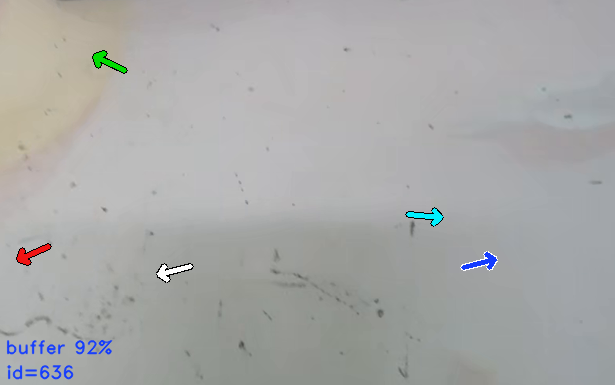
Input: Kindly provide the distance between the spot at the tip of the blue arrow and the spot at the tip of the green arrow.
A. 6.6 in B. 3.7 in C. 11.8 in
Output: A. 6.6 in
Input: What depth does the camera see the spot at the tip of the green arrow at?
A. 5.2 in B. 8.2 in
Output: B. 8.2 in
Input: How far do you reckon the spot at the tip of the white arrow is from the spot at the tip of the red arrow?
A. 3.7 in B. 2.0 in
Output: B. 2.0 in
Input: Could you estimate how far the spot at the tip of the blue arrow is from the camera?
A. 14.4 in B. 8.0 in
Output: B. 8.0 in
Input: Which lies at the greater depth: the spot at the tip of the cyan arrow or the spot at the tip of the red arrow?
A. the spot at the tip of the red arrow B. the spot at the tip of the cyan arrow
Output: B. the spot at the tip of the cyan arrow
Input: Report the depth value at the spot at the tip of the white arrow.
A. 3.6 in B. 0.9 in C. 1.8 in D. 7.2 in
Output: D. 7.2 in
